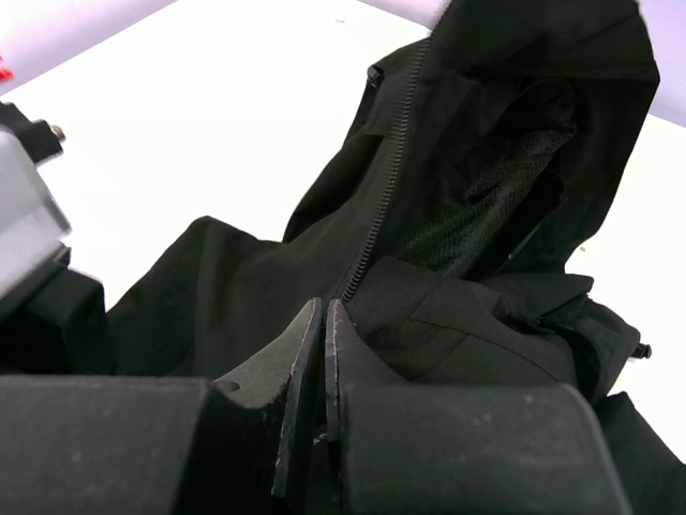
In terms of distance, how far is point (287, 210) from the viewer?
1.412 ft

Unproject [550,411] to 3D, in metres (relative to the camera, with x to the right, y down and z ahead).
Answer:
(0.017, 0.012, 0.034)

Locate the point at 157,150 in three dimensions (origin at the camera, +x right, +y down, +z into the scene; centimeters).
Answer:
(-22.0, -13.4, 49.4)

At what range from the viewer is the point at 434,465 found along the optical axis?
31 mm

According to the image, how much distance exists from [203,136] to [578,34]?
1.347 ft

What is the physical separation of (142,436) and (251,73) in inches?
23.65

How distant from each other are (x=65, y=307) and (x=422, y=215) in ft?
0.692

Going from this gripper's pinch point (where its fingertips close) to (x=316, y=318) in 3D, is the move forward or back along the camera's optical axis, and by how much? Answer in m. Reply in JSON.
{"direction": "back", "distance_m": 0.025}

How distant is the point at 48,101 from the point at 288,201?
1.312ft

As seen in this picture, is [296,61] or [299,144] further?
[296,61]

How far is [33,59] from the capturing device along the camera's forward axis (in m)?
0.606

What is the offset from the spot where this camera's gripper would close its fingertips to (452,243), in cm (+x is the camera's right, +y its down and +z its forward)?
(7.9, -3.0, 12.9)

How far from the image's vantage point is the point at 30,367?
0.480 feet

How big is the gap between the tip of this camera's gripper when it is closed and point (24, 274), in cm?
9.6

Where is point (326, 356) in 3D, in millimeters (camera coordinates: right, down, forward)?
(-4, 21, 95)

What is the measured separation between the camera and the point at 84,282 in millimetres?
141

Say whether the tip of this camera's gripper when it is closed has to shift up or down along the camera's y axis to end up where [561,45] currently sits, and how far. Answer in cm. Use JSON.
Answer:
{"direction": "up", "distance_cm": 12.6}

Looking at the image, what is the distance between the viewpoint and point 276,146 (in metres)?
0.479

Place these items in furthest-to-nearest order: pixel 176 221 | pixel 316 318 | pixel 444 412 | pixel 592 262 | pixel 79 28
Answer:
pixel 79 28 → pixel 176 221 → pixel 592 262 → pixel 316 318 → pixel 444 412

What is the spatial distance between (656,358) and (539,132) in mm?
202

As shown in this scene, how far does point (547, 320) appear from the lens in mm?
279

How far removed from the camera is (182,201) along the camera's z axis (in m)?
0.449

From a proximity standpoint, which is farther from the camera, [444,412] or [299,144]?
[299,144]

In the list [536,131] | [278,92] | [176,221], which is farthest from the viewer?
[278,92]

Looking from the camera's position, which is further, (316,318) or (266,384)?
(316,318)

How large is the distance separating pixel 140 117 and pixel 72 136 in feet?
0.287

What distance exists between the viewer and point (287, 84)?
0.539 m
